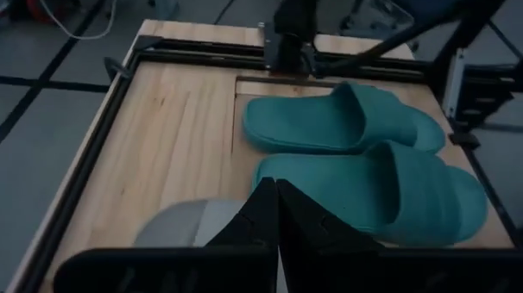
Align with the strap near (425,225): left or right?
Right
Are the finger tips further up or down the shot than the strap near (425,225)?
Up
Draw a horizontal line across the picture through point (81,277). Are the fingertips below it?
No
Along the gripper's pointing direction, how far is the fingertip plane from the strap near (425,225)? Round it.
13cm
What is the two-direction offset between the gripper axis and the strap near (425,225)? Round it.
16cm to the right / 11cm down
